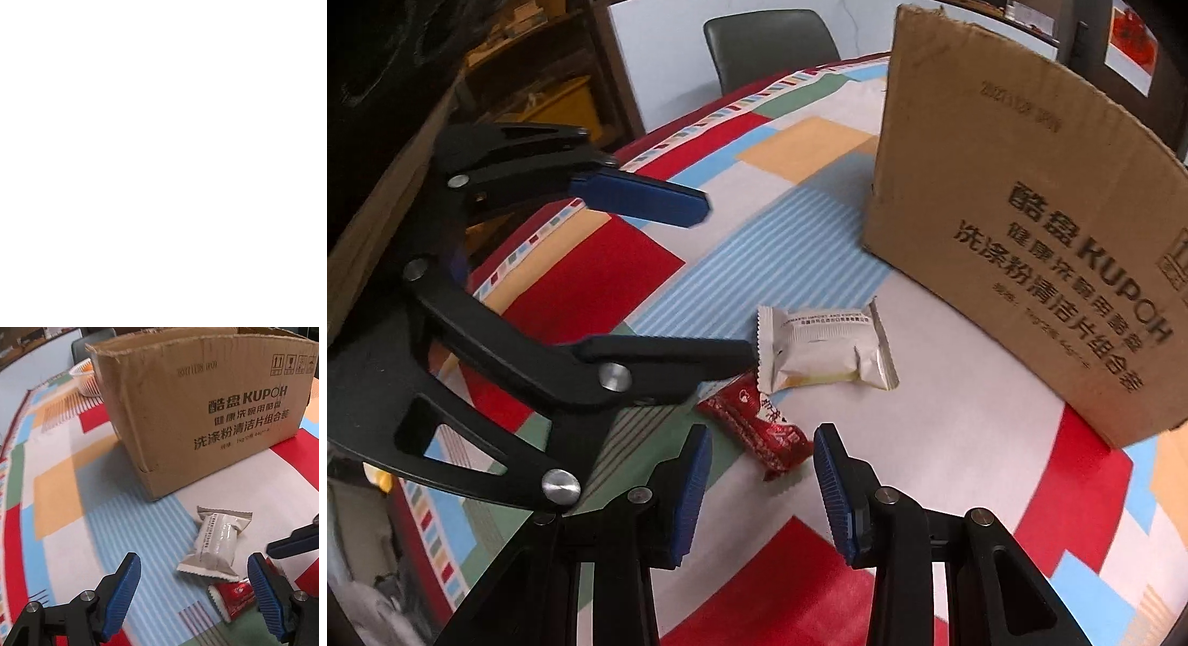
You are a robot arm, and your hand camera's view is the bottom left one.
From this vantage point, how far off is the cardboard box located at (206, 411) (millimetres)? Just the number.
159

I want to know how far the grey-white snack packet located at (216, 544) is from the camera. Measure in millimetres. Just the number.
150

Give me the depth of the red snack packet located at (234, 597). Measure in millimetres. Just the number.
127

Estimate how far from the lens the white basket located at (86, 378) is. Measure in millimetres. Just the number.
405

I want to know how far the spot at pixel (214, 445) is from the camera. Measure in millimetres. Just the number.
192

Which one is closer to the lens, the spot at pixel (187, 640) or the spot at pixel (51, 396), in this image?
spot at pixel (187, 640)

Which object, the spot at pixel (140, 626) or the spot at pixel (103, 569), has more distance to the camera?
spot at pixel (103, 569)

